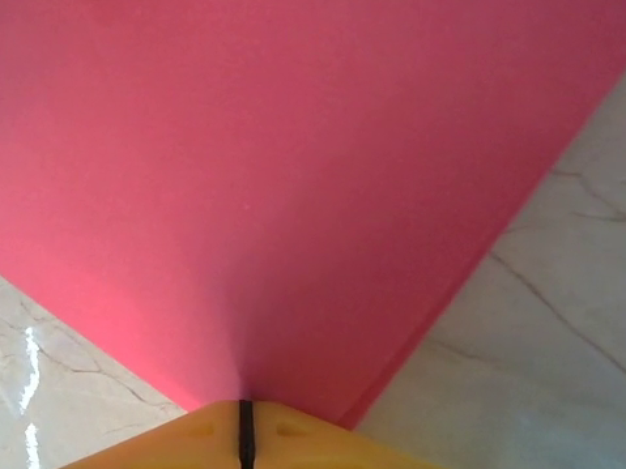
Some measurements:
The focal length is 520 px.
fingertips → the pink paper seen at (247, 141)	0.05 meters.
